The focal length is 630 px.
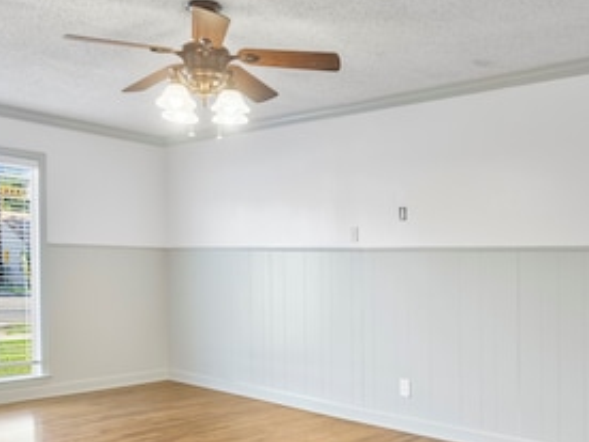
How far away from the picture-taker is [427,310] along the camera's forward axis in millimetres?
4823

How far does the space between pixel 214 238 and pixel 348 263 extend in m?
1.79

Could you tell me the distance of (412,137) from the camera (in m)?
5.07

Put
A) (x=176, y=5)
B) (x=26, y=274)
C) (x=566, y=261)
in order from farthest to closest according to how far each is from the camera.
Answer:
1. (x=26, y=274)
2. (x=566, y=261)
3. (x=176, y=5)

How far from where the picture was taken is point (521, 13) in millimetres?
3579

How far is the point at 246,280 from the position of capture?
6286mm

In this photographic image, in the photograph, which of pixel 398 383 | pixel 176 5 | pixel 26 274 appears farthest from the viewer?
pixel 26 274

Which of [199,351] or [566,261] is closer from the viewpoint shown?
[566,261]

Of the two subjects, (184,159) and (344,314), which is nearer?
(344,314)

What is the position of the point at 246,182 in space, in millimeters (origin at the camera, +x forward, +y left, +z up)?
(6328, 480, 352)

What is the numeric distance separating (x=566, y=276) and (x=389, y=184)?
1.57 m

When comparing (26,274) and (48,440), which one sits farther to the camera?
(26,274)

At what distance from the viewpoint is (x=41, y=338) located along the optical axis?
5.99 m

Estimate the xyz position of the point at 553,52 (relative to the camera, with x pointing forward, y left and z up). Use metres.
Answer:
(4.13, -1.61, 1.03)

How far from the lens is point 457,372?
460 cm

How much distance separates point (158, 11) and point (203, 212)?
340 centimetres

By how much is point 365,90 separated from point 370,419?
103 inches

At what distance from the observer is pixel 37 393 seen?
5875 millimetres

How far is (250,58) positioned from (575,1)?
169 centimetres

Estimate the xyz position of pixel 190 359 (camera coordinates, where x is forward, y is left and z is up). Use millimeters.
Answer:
(6816, 1140, -1540)

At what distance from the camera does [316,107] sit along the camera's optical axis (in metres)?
5.62

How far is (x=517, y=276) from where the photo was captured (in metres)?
4.39

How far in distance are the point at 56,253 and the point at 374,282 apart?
314 centimetres
